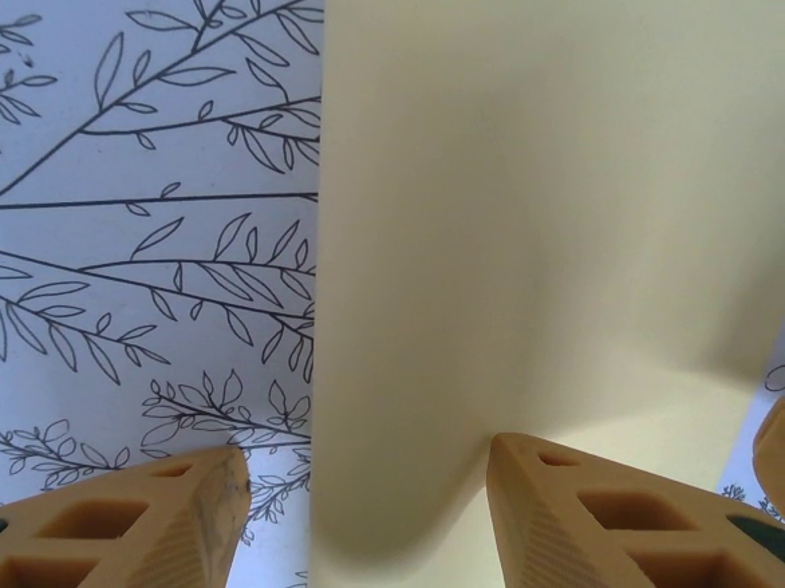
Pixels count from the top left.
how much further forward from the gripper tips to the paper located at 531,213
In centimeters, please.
0.7 cm
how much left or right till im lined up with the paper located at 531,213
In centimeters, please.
right by 2.6 cm
